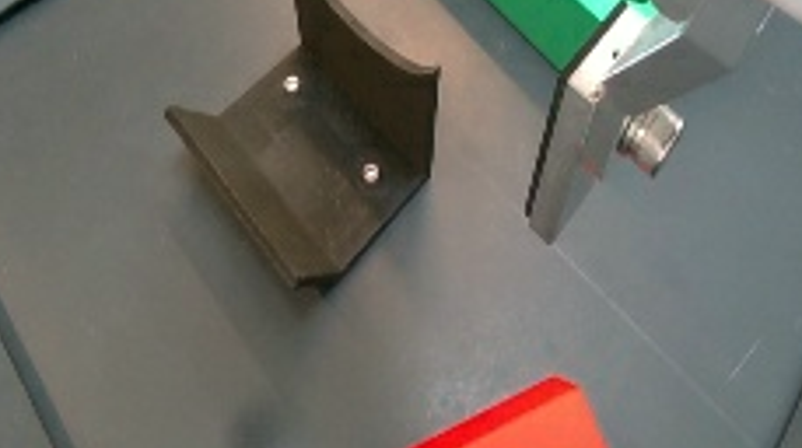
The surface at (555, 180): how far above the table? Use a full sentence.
The surface at (555, 180) is 178 millimetres above the table.
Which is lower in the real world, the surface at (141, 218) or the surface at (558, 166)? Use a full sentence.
Of the surface at (141, 218) and the surface at (558, 166), the surface at (141, 218) is lower.
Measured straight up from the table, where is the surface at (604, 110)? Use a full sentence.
The surface at (604, 110) is 198 millimetres above the table.
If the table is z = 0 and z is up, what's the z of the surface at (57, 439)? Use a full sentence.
Measured up from the table, the surface at (57, 439) is at 0 millimetres.
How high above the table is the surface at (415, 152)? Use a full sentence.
The surface at (415, 152) is 18 millimetres above the table.
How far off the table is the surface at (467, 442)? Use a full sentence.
The surface at (467, 442) is 43 millimetres above the table.
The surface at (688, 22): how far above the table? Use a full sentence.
Measured up from the table, the surface at (688, 22) is at 219 millimetres.
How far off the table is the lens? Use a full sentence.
The camera is 283 millimetres above the table.
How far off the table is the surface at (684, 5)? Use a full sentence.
Measured up from the table, the surface at (684, 5) is at 220 millimetres.
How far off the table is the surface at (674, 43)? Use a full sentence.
The surface at (674, 43) is 215 millimetres above the table.
